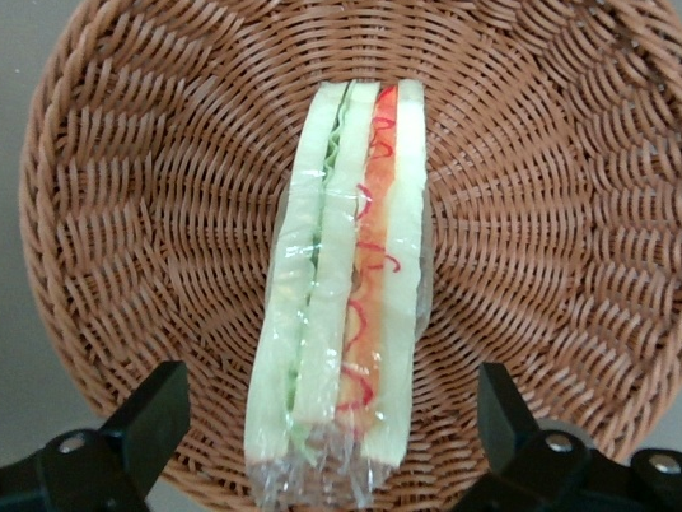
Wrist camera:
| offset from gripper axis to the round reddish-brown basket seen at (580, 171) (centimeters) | right 11.3 and up 5.9 |
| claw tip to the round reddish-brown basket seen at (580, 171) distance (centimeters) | 15.3 |
